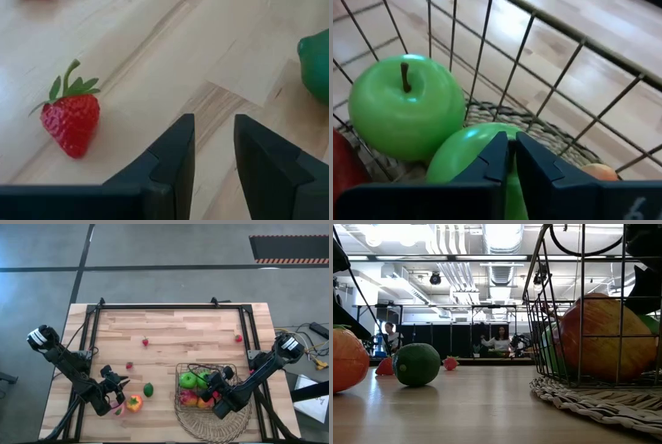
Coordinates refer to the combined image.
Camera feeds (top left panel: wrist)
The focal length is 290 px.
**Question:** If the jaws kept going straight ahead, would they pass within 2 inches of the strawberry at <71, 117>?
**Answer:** no

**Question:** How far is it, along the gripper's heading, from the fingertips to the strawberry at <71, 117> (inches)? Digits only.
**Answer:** 1.6

